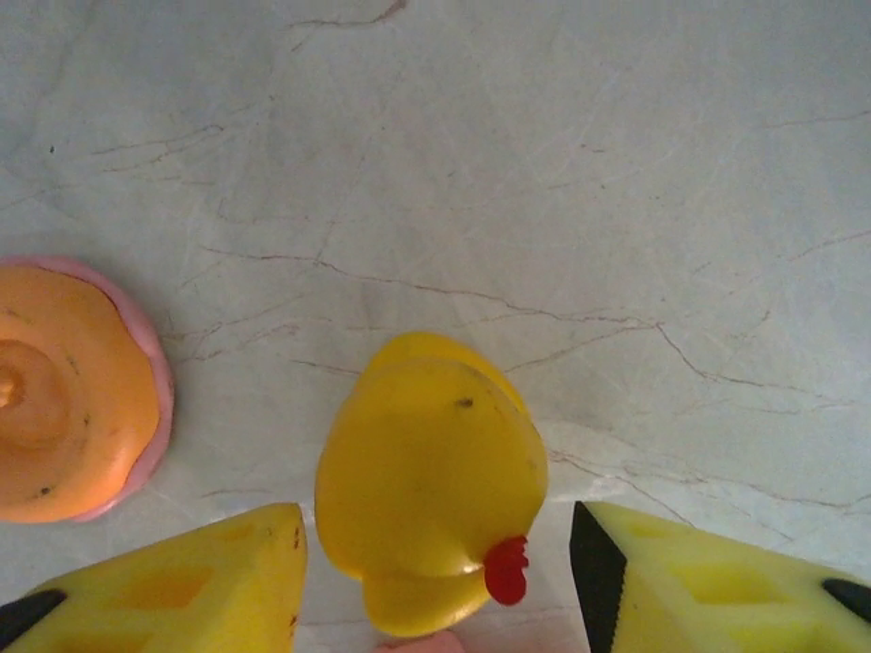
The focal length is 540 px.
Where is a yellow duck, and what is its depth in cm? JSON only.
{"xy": [430, 486], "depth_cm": 7.5}
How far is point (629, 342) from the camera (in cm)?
12.0
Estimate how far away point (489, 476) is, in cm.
7.6
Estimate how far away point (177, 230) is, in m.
0.12
